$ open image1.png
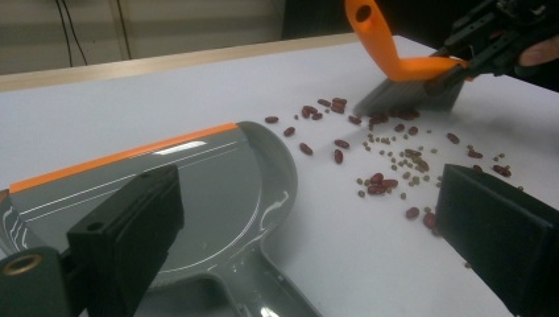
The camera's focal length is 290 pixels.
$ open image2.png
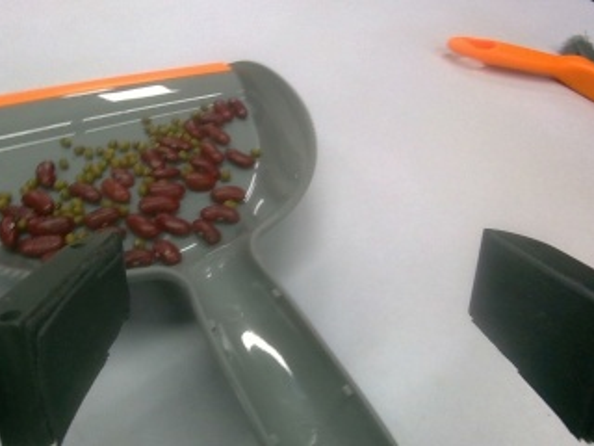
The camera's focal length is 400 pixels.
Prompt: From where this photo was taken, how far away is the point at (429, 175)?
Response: About 23.4 centimetres

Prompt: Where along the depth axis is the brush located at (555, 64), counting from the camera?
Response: About 34.4 centimetres

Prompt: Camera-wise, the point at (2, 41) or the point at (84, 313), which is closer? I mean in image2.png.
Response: The point at (84, 313)

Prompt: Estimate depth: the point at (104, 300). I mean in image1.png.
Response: About 6.1 centimetres

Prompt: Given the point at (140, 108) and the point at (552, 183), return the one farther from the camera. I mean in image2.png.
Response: The point at (552, 183)

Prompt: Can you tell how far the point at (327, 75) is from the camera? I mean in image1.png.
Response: About 41.6 centimetres

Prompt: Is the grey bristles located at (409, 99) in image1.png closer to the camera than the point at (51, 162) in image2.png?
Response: Nope

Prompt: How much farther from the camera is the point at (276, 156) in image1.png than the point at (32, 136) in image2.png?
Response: 5.0 centimetres

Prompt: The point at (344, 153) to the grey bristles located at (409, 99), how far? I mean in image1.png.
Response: About 13.8 centimetres

